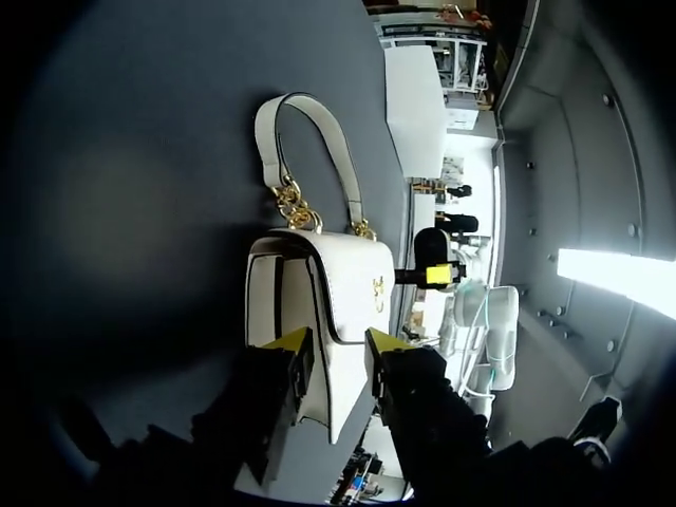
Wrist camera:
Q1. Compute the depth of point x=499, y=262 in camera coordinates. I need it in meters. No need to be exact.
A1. 4.28 m

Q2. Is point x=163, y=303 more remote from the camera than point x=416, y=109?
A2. no

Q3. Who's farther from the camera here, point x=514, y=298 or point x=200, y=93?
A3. point x=514, y=298

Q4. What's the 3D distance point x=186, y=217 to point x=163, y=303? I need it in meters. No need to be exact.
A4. 0.04 m

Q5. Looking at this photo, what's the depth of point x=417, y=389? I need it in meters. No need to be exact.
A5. 0.06 m

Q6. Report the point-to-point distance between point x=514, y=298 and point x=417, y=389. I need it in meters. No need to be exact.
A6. 0.53 m

